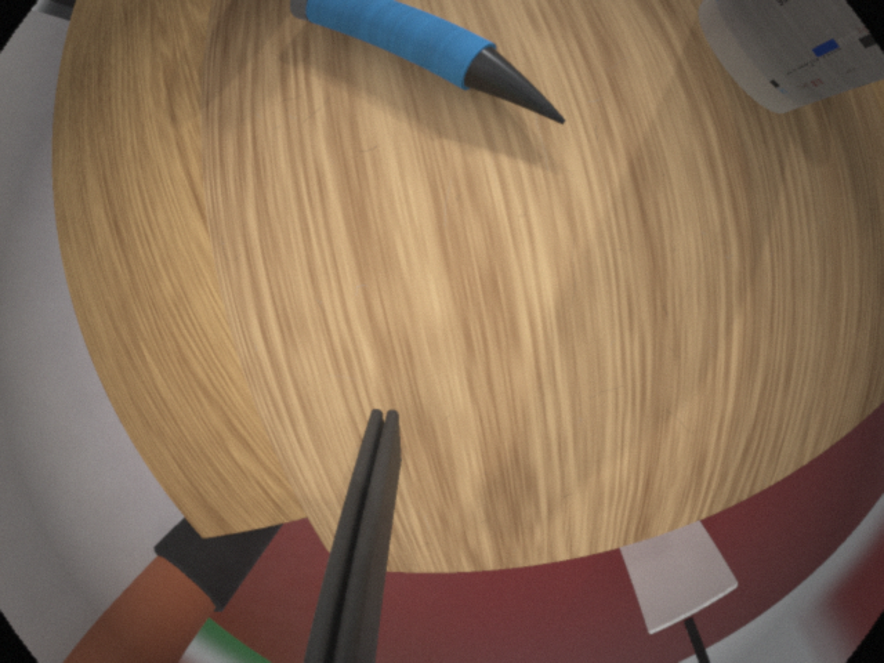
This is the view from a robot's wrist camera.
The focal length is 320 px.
[request] To center the marker on the gripper's axis, what sideways and vertical motion is required, in inches? Leave out the unit. Count right and up as positive.
[reply] (1, 5)
[request] In gripper coordinates, how is the spot at column 218, row 44 offset from the fingertips, in inches? Leave out the unit. Use signs: + is right and up and forward.
[reply] (-3, 6, 2)
[request] Teleop check: in the wrist view, should I jog up or down to line up with the spot at column 677, row 130, and how far, in inches? Leave out the unit. Count up as positive.
[reply] 4
